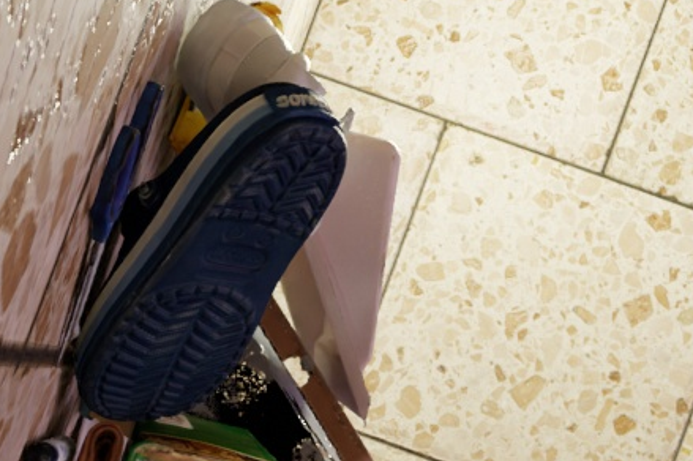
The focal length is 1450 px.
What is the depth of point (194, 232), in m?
0.792
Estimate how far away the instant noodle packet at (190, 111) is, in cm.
98.7
